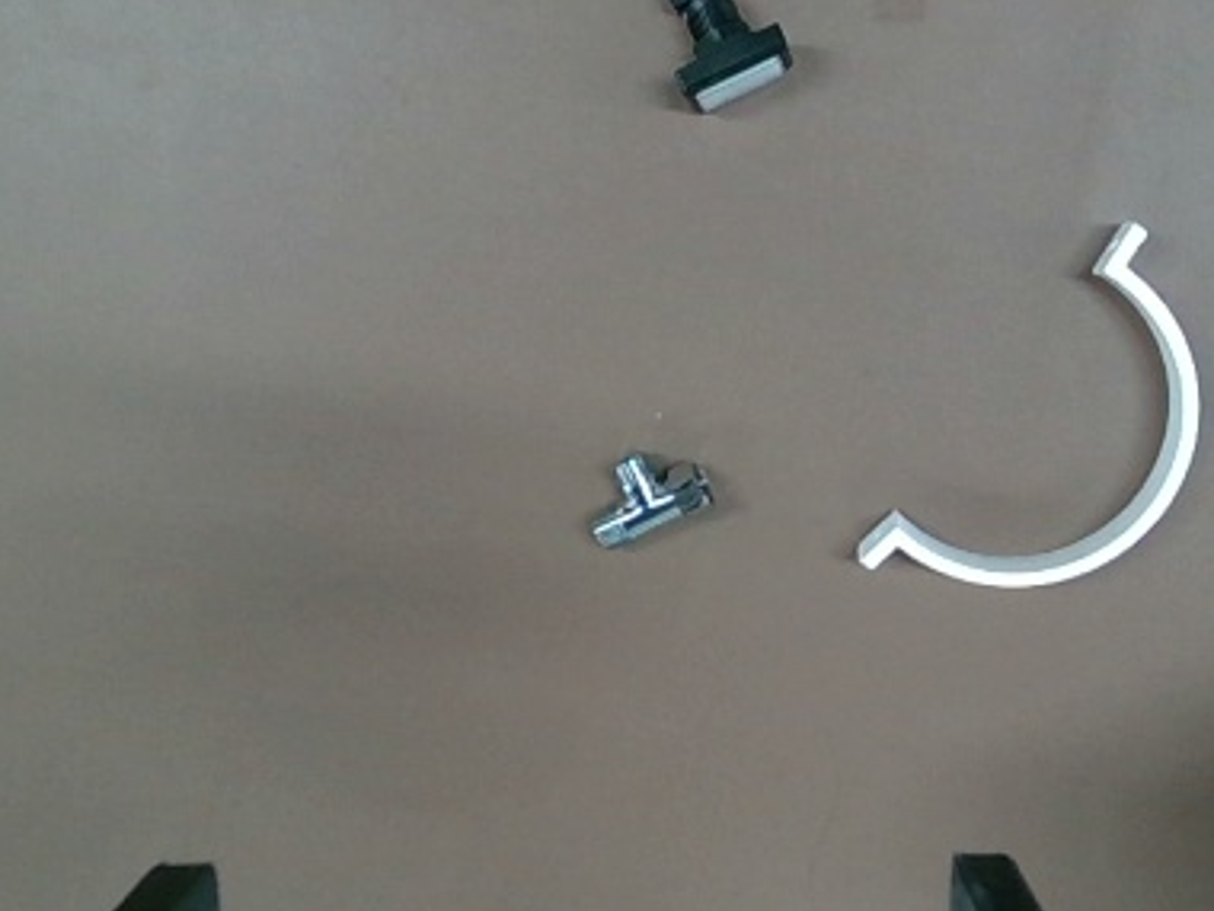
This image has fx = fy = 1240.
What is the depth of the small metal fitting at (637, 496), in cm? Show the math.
Actual span ≈ 5.3 cm
Edge pixels: (601, 513), (700, 467)
Apparent span = √((700 - 601)² + (513 - 467)²) = 109 px
Distance = focal length · actual span / apparent span = 1240 · 5.3 / 109 = 60.3 cm
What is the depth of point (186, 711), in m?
0.640
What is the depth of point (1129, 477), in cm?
57.0
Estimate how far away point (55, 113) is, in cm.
60.3
